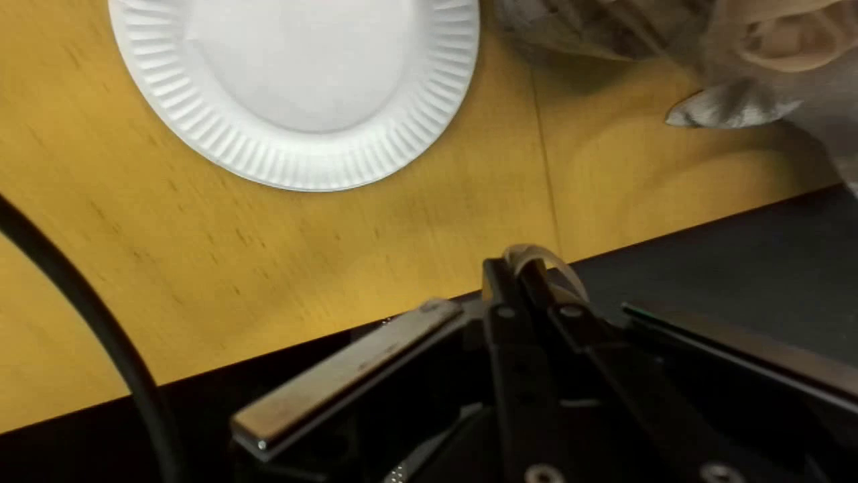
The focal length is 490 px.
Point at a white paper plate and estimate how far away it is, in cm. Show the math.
Position in the image: (308, 89)
Endpoints: (144, 95), (464, 95)
Span in the image = 464 - 144 = 320 px
True span ≈ 21.7 cm
Distance = focal length · true span / span in the image = 490 · 21.7 / 320 = 33.2 cm
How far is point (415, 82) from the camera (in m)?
0.350
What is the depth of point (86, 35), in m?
0.313
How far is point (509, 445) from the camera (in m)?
0.074
